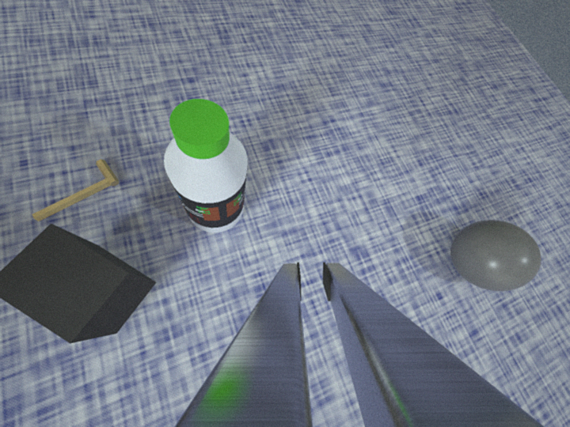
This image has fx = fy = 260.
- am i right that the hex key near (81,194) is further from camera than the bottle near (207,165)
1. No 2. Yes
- 2
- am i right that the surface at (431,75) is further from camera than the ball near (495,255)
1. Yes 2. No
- 1
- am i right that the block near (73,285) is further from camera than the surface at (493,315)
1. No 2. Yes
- 1
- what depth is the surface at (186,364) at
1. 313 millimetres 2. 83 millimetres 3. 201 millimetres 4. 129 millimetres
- 3
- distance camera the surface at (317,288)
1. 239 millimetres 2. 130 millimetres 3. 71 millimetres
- 1
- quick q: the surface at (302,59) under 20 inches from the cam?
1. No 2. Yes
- 2
